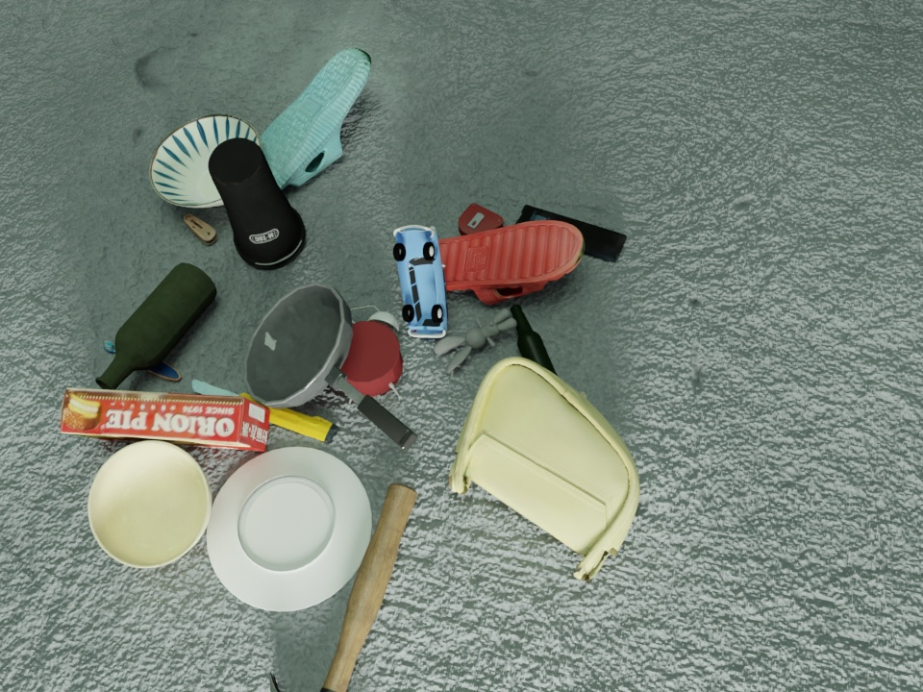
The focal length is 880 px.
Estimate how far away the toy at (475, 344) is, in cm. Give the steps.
Edge pixels: (446, 370), (516, 320)
Real size parallel to the image plane ≈ 11.2 cm
Size in pixels = √((516 - 446)² + (370 - 320)²) = 86 px
Depth = focal length · real size / size in pixels = 880 · 11.2 / 86 = 114.6 cm
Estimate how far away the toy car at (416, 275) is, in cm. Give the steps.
Edge pixels: (412, 225), (429, 339)
Real size parallel to the image plane ≈ 15.2 cm
Size in pixels = √((429 - 412)² + (339 - 225)²) = 115 px
Depth = focal length · real size / size in pixels = 880 · 15.2 / 115 = 116.3 cm
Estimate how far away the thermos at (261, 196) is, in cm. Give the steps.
Edge pixels: (218, 144), (287, 263)
Real size parallel to the image plane ≈ 18.9 cm
Size in pixels = √((287 - 218)² + (263 - 144)²) = 138 px
Depth = focal length · real size / size in pixels = 880 · 18.9 / 138 = 120.5 cm
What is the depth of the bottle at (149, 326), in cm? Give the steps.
Edge pixels: (201, 269), (102, 388)
Real size parallel to the image plane ≈ 21.2 cm
Size in pixels = √((201 - 102)² + (388 - 269)²) = 155 px
Depth = focal length · real size / size in pixels = 880 · 21.2 / 155 = 120.4 cm
